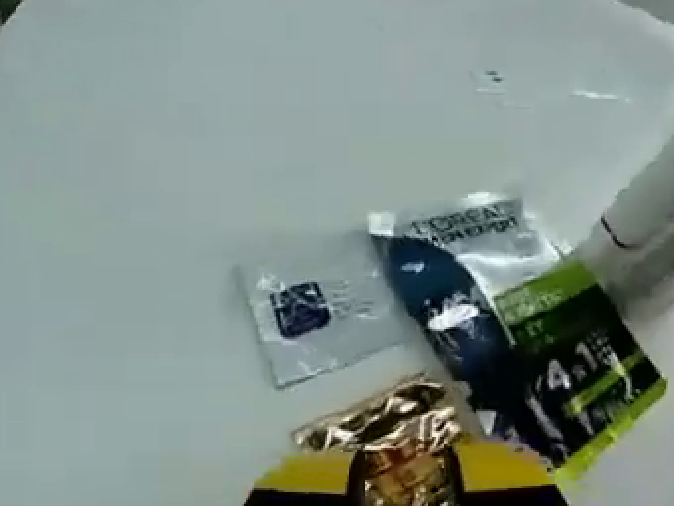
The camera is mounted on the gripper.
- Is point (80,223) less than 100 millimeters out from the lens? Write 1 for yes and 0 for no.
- 0
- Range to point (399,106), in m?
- Roughly 0.286 meters.
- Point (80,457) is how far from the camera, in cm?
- Roughly 13.3 centimeters.
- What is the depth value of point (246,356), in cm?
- Roughly 16.9 centimeters.
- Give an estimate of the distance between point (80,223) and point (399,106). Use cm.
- Roughly 22.2 centimeters.
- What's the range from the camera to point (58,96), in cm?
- Roughly 25.5 centimeters.
